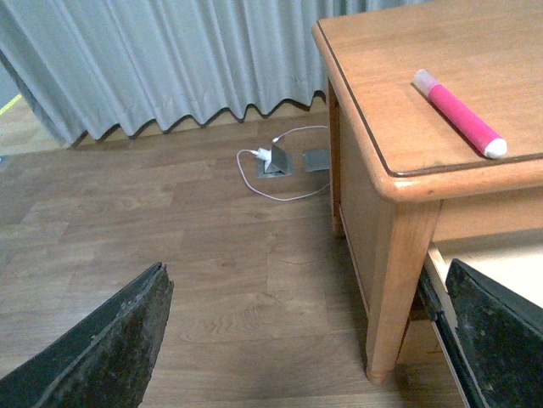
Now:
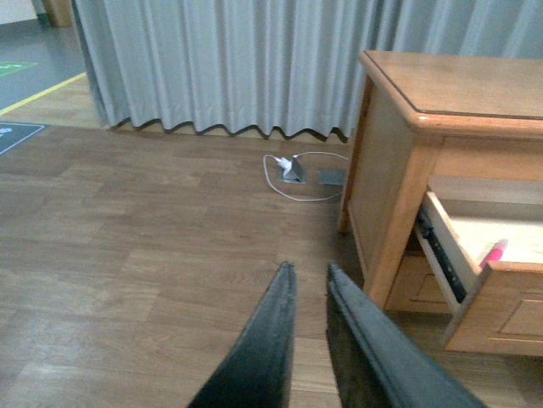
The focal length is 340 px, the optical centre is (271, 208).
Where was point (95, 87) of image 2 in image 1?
[38, 107]
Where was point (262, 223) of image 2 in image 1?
[246, 240]
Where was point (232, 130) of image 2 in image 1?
[201, 121]
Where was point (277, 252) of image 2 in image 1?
[266, 278]
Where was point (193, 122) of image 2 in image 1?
[156, 121]
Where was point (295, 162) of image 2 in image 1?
[276, 150]
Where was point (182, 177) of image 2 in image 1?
[153, 195]
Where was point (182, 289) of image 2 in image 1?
[164, 350]
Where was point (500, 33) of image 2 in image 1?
out of view
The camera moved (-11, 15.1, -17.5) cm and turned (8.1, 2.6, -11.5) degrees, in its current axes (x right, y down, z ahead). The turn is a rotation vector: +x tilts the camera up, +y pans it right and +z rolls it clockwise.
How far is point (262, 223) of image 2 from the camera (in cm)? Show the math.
Same point in image 1: (246, 240)
Lens distortion: small
Without the rotation = (246, 240) rotated by (-8.1, -2.6, 11.5) degrees = (219, 282)
Shift in y = 282 - 223 = 59 px
Pixels from centre = 282 - 208 = 74 px
Depth = (focal length * move down - pixels from centre * move ahead) / shift = (340 * 15.1 - 74 * (-17.5)) / 59 = (5134 - (-1295)) / 59 = 6429 / 59 = 109.0 cm
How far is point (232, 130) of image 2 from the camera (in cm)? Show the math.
Same point in image 1: (201, 121)
Lens distortion: small
Without the rotation = (201, 121) rotated by (-8.1, -2.6, 11.5) degrees = (201, 157)
Shift in x = 201 - 232 = -31 px
Pixels from centre = 201 - 271 = -70 px
Depth = (focal length * move right - pixels from centre * move ahead) / shift = (340 * (-11) - (-70) * (-17.5)) / (-31) = (-3740 - 1225) / (-31) = -4965 / (-31) = 160.2 cm
